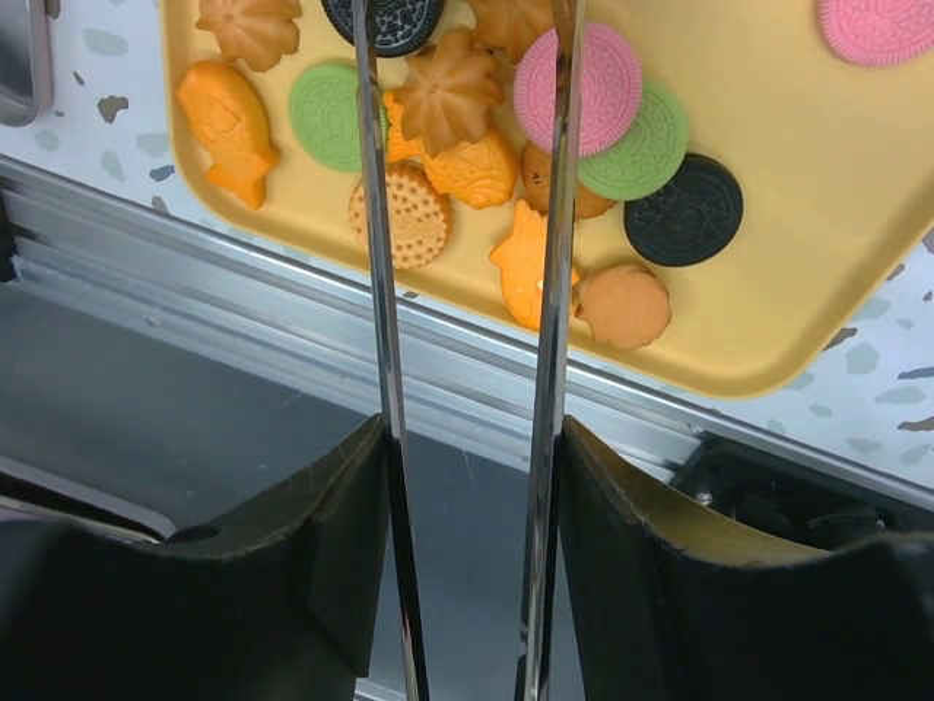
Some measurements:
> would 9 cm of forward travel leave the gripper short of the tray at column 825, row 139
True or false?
True.
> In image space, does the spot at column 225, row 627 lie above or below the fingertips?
In the image, the spot at column 225, row 627 is below the fingertips.
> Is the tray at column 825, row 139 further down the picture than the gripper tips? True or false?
False.
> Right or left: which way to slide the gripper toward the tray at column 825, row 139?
To line up with the tray at column 825, row 139, the gripper must shift right.
